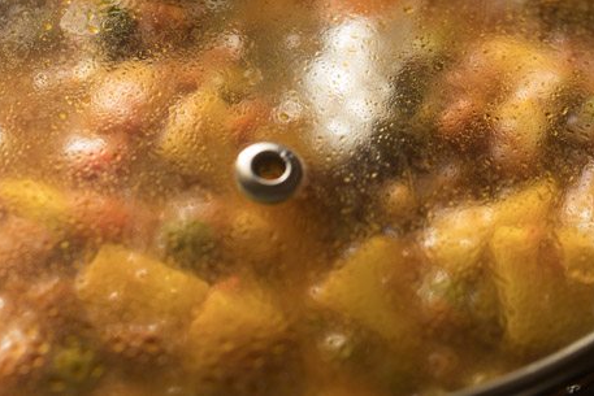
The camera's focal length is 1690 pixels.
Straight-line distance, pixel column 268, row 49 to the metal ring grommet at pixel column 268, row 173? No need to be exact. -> The distance is about 28 mm.
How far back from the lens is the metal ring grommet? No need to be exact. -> Looks like 318 mm.
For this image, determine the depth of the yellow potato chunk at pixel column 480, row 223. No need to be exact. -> I'd say 315 mm.
